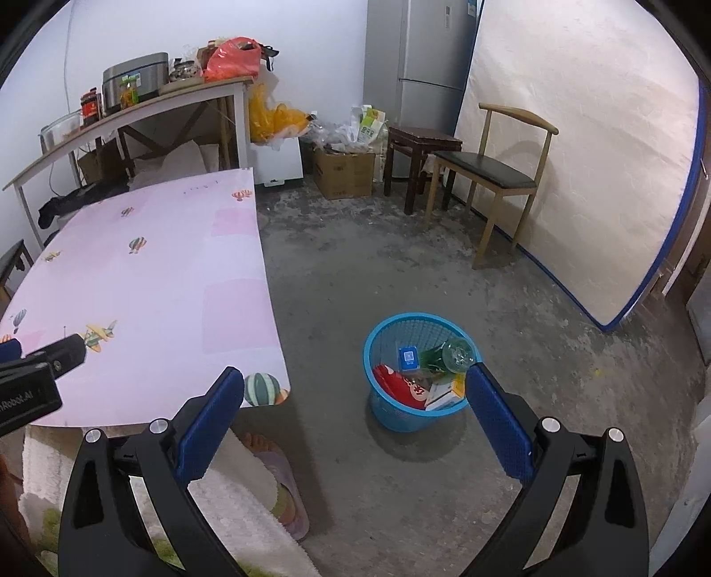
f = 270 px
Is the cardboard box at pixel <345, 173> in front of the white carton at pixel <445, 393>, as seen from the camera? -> no
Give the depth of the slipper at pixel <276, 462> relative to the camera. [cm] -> It's 50 centimetres away.
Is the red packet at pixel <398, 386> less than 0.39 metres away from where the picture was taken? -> no
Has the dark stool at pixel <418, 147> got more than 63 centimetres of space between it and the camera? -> yes
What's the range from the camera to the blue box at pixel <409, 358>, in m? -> Depth: 0.50 metres.
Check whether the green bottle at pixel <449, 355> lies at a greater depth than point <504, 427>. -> yes
